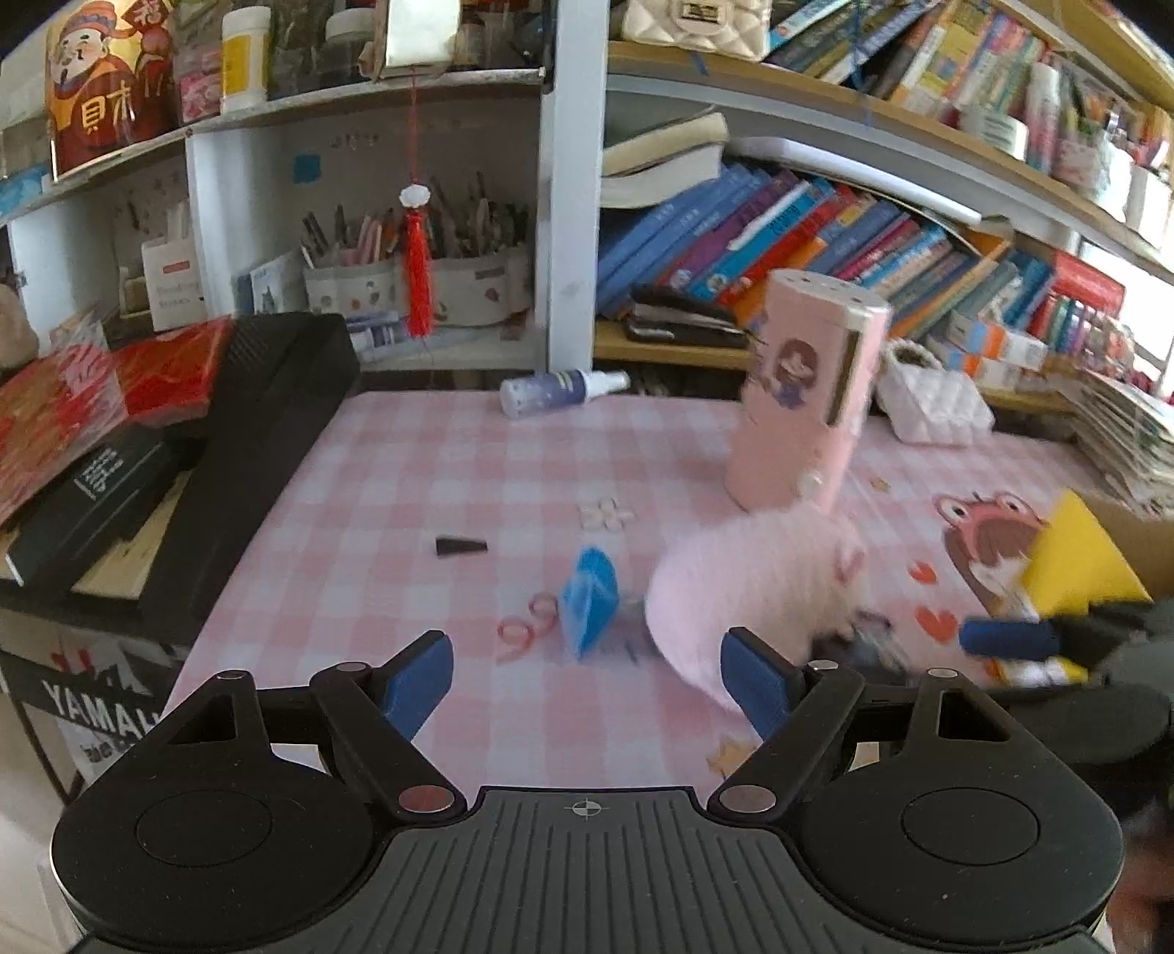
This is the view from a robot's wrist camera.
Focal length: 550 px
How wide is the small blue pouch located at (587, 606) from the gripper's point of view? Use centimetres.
Probably around 2.9 centimetres.
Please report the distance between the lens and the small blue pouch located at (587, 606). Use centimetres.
26.2 centimetres.
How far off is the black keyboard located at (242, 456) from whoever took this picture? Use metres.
About 0.337 metres.
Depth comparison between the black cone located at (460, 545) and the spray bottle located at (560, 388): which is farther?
The spray bottle is deeper.
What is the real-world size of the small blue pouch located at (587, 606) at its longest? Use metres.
It's about 0.049 metres long.
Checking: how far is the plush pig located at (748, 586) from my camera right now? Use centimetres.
Estimated at 22.1 centimetres.
